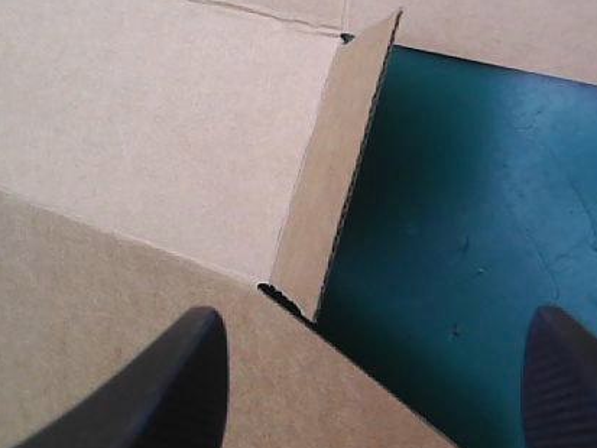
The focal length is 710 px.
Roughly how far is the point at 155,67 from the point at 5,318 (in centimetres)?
16.2

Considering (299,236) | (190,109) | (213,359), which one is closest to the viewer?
(213,359)

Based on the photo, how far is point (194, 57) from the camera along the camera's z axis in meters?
0.299

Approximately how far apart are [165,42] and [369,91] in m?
0.146

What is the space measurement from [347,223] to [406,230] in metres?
0.025

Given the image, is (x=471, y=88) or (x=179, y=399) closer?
(x=179, y=399)

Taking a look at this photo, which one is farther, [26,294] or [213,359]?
[26,294]

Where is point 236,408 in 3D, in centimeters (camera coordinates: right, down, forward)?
(-2.5, 7.6, 30.6)

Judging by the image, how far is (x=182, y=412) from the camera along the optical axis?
10.1 centimetres

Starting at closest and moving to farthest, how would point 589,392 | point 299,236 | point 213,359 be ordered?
1. point 589,392
2. point 213,359
3. point 299,236

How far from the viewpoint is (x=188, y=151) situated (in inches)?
12.13

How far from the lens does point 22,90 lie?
34.9 centimetres

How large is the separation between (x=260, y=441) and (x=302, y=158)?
117mm

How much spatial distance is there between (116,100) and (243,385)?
0.136 metres

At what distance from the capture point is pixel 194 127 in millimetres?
304

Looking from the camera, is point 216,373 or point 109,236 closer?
point 216,373

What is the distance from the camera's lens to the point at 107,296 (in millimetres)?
346

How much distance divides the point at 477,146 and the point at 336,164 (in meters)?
0.069

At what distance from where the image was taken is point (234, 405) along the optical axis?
0.306m

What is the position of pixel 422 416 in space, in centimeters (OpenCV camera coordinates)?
(4.9, 7.5, 28.2)

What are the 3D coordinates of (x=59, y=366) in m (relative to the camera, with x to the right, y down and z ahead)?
(-0.116, 0.069, 0.370)

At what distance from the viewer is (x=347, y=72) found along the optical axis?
0.232 m

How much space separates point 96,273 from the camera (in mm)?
346
